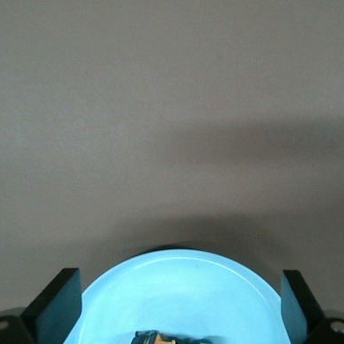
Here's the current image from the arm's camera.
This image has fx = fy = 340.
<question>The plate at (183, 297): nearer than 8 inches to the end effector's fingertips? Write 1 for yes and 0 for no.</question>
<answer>1</answer>
